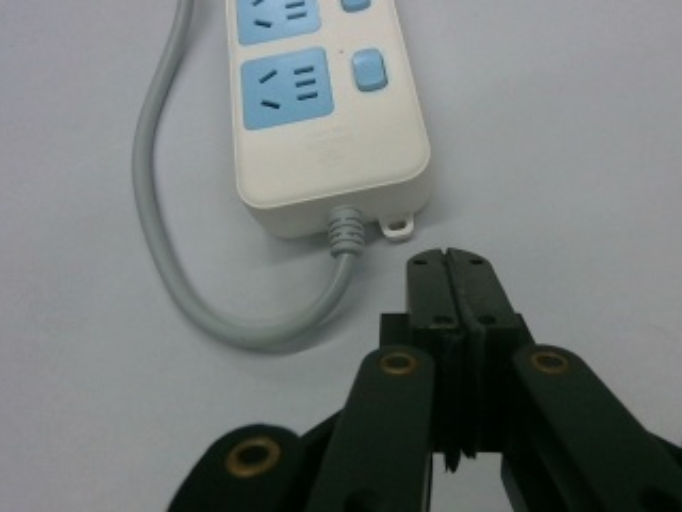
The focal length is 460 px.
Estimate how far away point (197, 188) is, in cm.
19.8
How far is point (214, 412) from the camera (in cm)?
16.4
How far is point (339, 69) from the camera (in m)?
0.178
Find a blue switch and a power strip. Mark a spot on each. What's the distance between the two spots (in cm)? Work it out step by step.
Blue switch: at (371, 77), depth ≈ 17.3 cm
Power strip: at (329, 129), depth ≈ 16.9 cm
Difference in the image plane ≈ 2.5 cm
Depth difference = 17.3 - 16.9 = 0.4 cm
Total distance = √(difference in the image plane² + depth difference²) = √(2.5² + 0.4²) = 2.5 cm
